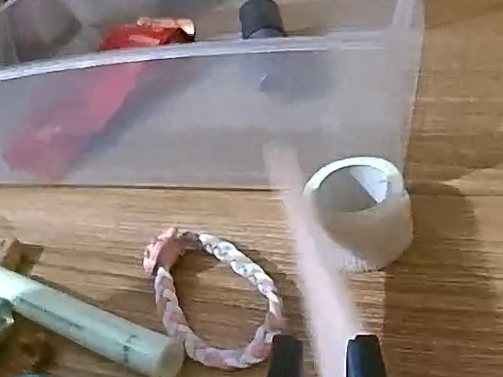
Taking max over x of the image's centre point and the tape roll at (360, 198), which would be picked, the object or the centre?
The object

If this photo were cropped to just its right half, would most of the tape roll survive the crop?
Yes

